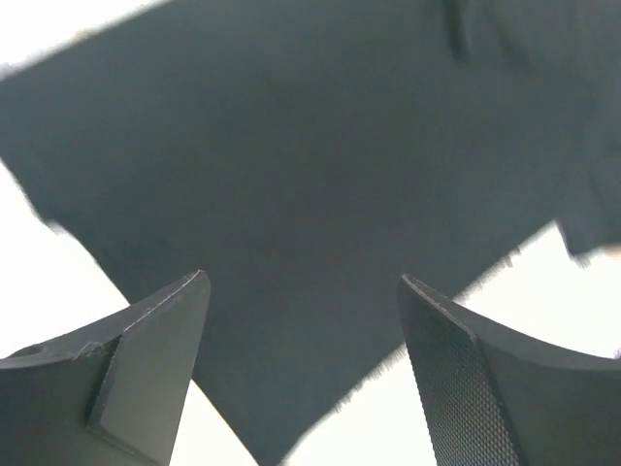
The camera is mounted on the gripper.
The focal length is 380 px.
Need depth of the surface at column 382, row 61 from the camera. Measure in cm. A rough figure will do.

34

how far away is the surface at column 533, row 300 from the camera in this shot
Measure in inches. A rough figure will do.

16

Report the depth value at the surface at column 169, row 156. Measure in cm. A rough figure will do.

30

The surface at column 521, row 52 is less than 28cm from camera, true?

no

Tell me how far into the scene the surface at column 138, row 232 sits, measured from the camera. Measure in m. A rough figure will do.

0.29

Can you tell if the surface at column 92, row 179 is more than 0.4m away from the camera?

no

